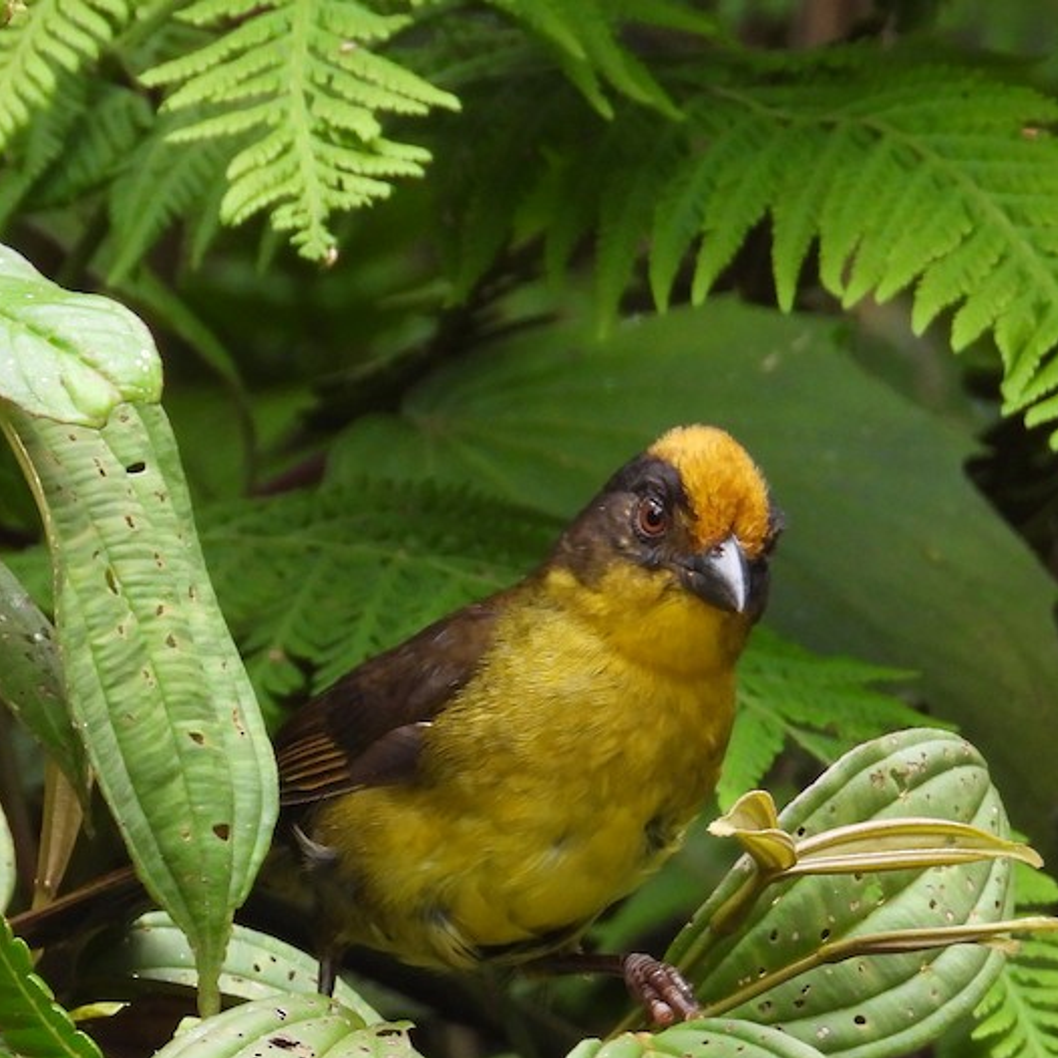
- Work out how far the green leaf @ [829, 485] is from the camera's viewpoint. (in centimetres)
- about 98.2 cm
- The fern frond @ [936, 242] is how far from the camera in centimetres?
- about 86.8 cm
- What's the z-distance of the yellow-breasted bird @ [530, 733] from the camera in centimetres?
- about 90.7 cm
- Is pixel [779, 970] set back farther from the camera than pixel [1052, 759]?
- nope
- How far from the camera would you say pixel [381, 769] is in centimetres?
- about 90.4 cm
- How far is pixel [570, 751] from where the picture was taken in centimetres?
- about 90.5 cm
